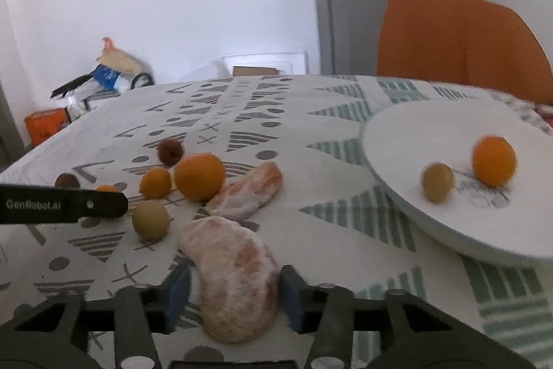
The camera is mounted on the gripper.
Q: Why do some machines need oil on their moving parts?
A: Oil reduces friction, so the parts move smoothly and wear out more slowly.
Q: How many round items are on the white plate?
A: There are two round items on the plate.
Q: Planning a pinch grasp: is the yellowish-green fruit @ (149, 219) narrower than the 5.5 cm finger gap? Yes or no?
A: Yes.
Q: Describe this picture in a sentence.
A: A gripper with black jaws is around a pale, lumpy piece on a patterned tablecloth, with small round fruit-like items nearby and a white plate holding two more on the right.
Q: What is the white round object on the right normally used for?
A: Serving or holding food
